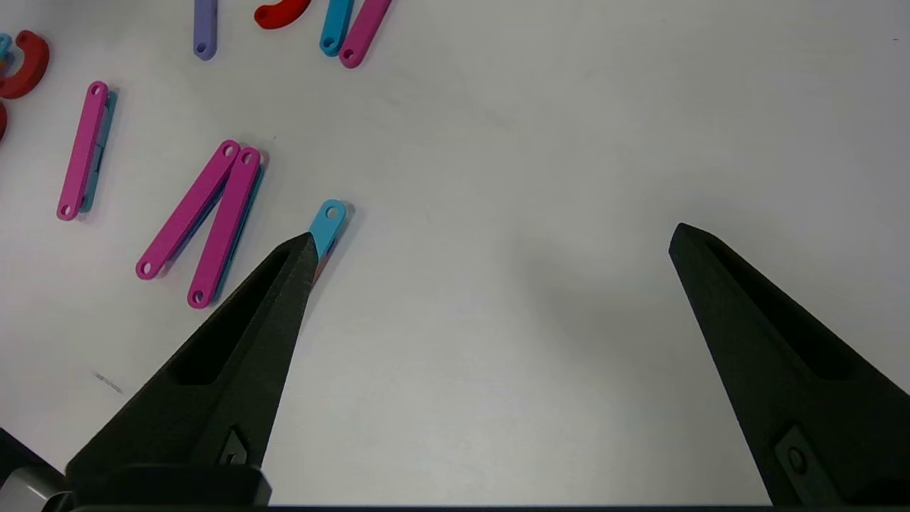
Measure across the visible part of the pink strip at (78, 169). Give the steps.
Actual size ≈ 12.8 cm
Edge pixels: (66, 220), (100, 81)
Apparent size = √((100 − 66)² + (220 − 81)²) = 143 px
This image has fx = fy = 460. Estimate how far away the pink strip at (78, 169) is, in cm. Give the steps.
Depth = focal length × actual size / apparent size = 460 × 12.8 / 143 = 41.2 cm
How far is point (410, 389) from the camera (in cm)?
30.4
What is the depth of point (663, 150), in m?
0.302
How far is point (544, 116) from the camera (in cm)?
32.5
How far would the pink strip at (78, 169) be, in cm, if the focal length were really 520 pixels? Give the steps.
Depth = focal length × actual size / apparent size = 520 × 12.8 / 143 = 46.5 cm
